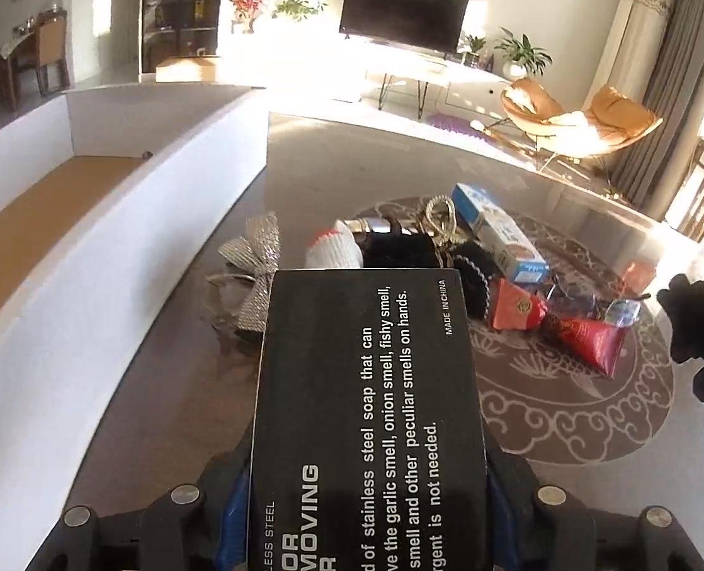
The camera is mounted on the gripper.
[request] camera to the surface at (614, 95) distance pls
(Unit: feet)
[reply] Approx. 6.0 feet.
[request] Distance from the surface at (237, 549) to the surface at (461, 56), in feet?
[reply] Approx. 10.2 feet.
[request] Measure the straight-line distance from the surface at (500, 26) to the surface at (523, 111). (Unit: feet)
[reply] Approx. 3.7 feet.
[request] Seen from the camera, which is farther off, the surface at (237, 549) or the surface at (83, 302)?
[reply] The surface at (83, 302).
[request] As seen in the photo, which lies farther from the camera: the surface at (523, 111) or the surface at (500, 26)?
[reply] The surface at (500, 26).
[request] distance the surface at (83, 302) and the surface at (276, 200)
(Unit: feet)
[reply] Approx. 0.8 feet.
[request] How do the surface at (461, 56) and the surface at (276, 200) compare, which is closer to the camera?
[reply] The surface at (276, 200).
